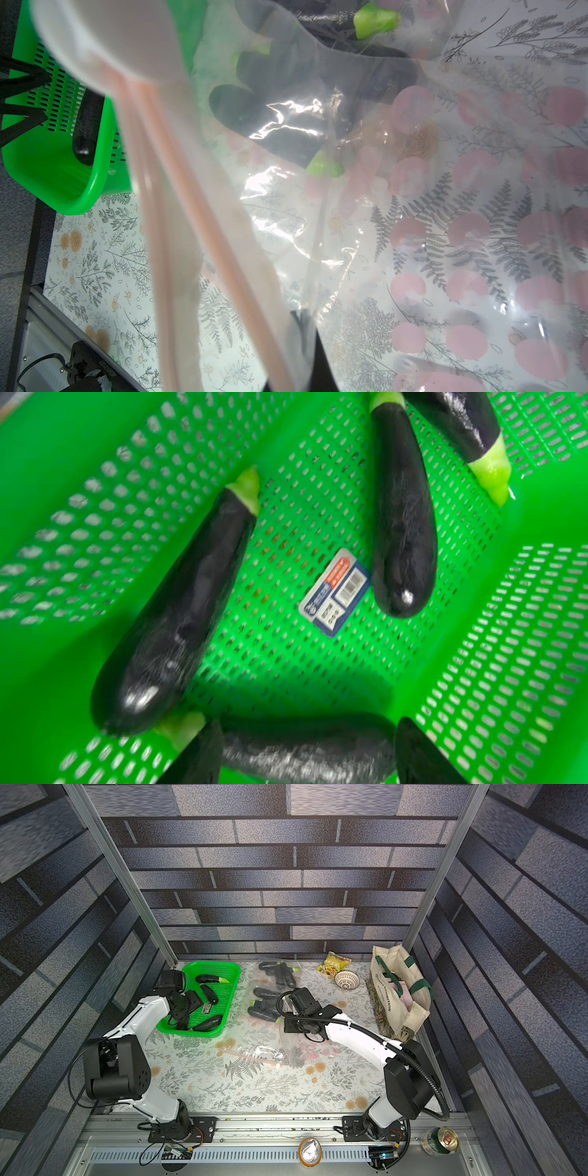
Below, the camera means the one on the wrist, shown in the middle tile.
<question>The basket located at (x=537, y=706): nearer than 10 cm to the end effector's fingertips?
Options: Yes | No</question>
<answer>No</answer>
